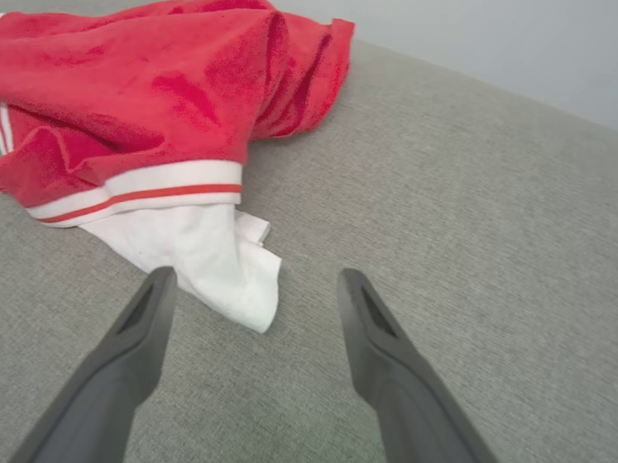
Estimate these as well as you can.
### Which is closest to the camera between the spot at pixel 356,462 and the spot at pixel 144,314?
(A) the spot at pixel 144,314
(B) the spot at pixel 356,462
(A) the spot at pixel 144,314

### What distance is the spot at pixel 590,227 from the camera at?
(A) 265 mm
(B) 155 mm
(A) 265 mm

### I want to know how far the spot at pixel 380,186 is from the camera.
(A) 75 mm
(B) 258 mm
(C) 40 mm
(D) 139 mm
(B) 258 mm

### depth of the spot at pixel 139,305
(A) 202 mm
(B) 133 mm
(C) 87 mm
(C) 87 mm

